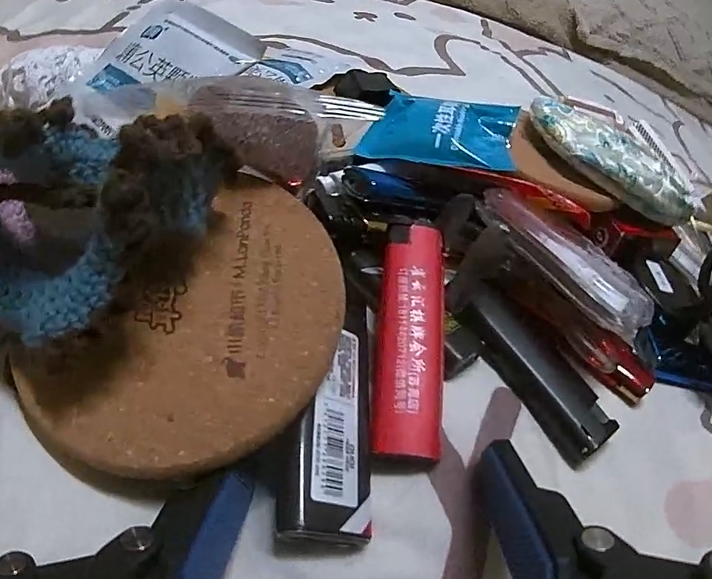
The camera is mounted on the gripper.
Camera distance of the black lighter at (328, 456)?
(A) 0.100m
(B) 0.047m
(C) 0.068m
A
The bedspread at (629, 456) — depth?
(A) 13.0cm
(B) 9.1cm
A
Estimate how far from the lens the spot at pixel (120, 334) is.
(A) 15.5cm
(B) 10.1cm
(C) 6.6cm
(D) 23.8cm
B
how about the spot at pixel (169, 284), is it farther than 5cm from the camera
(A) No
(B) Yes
B
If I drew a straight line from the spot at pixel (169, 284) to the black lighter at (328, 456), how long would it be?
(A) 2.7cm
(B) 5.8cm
B
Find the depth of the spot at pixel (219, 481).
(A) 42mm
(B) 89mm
B
